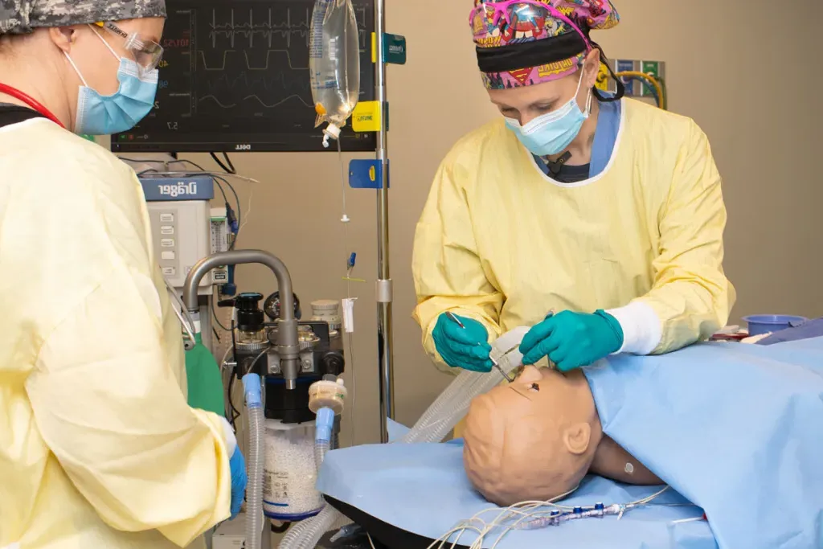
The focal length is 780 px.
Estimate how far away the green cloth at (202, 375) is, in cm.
152.2
